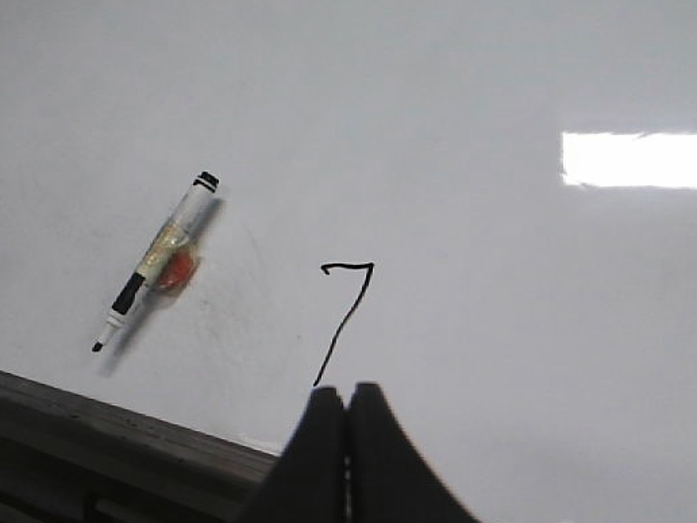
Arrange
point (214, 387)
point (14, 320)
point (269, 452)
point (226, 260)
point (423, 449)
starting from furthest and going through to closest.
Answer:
1. point (14, 320)
2. point (226, 260)
3. point (214, 387)
4. point (269, 452)
5. point (423, 449)

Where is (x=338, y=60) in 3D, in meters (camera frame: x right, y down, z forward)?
(-0.007, -0.141, 0.461)

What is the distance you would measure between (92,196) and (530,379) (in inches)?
14.11

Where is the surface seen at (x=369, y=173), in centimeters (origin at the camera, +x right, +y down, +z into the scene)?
(1.3, -5.6, 41.9)

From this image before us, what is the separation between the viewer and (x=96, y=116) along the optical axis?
0.546m

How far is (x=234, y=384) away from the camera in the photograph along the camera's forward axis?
40.6cm

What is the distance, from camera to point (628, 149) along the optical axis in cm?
35.8

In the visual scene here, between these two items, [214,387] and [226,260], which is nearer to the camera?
[214,387]

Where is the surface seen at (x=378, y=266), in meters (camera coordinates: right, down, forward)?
(0.018, 0.003, 0.394)

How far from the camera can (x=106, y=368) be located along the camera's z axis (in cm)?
45.2

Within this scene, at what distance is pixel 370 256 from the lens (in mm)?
398

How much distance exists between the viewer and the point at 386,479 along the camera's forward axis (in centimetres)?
8.3

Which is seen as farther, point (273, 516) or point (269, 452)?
point (269, 452)

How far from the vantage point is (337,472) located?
0.287 feet

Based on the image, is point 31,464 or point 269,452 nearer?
point 269,452

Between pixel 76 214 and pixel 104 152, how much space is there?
55 millimetres

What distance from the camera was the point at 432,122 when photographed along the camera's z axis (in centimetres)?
41.3

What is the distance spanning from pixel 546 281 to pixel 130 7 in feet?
1.435

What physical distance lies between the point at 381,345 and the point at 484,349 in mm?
58

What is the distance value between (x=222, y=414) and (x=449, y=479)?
0.474ft

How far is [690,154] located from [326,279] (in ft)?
0.690

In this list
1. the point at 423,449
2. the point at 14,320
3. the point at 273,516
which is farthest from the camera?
the point at 14,320

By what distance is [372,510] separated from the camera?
77 mm
